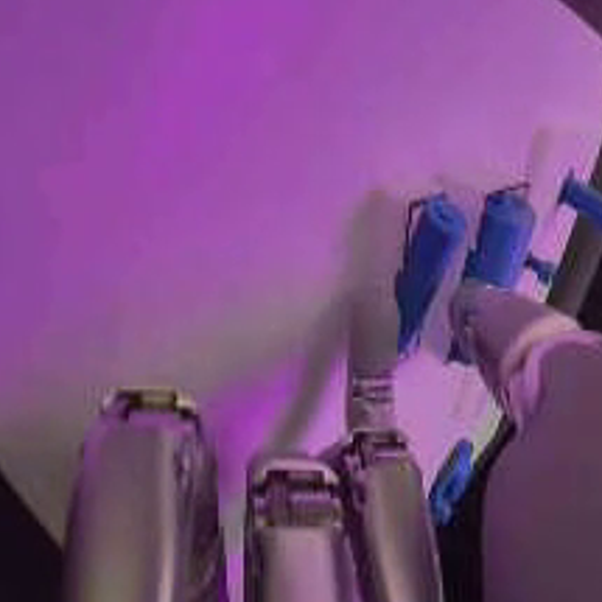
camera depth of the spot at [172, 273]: 86 mm
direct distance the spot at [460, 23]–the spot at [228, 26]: 75 mm
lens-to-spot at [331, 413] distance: 146 mm
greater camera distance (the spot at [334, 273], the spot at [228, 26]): the spot at [334, 273]
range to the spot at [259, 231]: 96 mm
